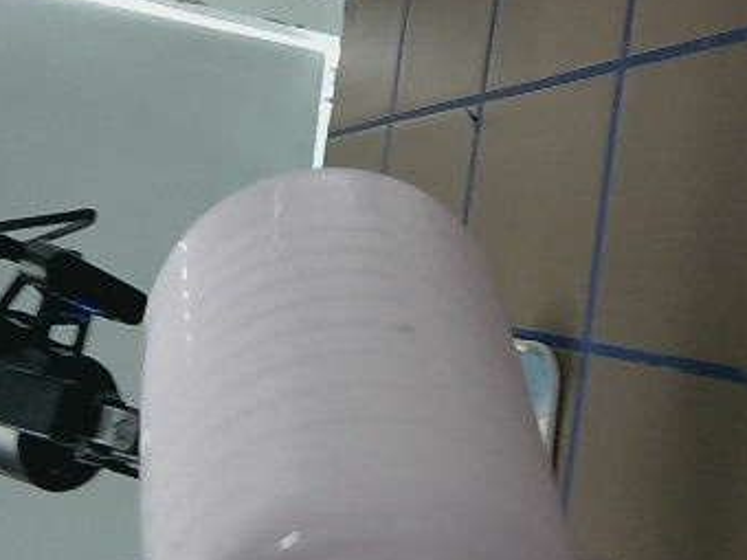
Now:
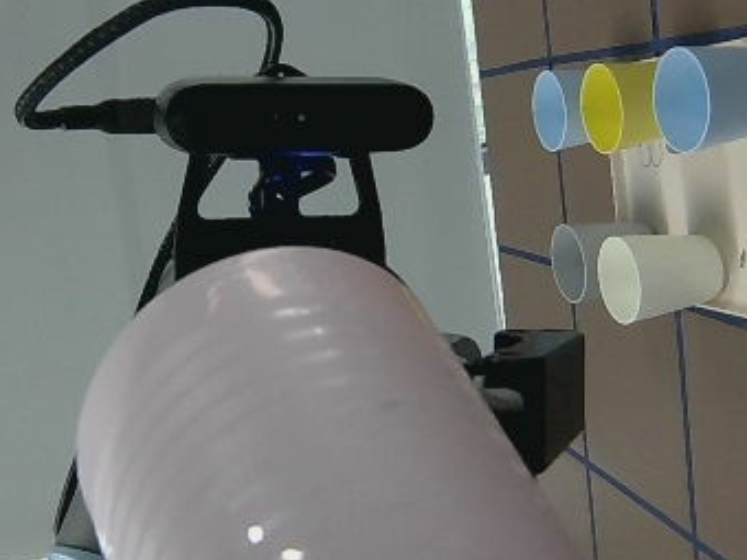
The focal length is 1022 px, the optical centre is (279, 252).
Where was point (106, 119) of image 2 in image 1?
moved
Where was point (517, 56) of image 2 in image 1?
hidden
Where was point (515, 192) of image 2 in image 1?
hidden
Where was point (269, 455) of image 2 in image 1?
moved
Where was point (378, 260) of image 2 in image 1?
moved
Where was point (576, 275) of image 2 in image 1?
hidden
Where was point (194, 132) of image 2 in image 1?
moved
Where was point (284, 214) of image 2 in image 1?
moved
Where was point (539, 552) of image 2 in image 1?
on the gripper
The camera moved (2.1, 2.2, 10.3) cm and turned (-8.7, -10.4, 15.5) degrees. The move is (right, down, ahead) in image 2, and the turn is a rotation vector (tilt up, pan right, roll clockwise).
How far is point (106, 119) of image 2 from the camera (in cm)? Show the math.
In image 1: it moved, so can't triangulate
Depth by eye ≈ 34.4 cm
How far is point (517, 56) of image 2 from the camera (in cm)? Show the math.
In image 1: hidden, so can't triangulate
Depth by eye ≈ 125.0 cm
